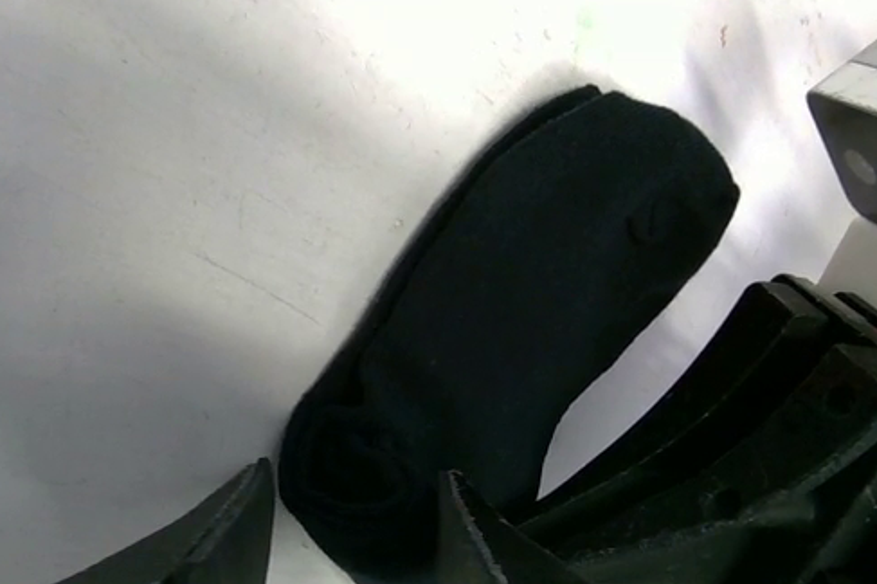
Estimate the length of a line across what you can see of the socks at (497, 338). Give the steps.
Actual size ≈ 14.6 cm
Endpoints: (344, 571), (652, 105)
Size in the image = √((652 - 344)² + (571 - 105)²) = 559 px
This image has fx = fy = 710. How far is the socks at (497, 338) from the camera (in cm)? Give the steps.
Depth = focal length · actual size / size in the image = 710 · 14.6 / 559 = 18.5 cm
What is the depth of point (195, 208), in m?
0.123
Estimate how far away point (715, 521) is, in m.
0.164
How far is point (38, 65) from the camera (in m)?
0.100
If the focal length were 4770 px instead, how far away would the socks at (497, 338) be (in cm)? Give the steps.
Depth = focal length · actual size / size in the image = 4770 · 14.6 / 559 = 124.6 cm
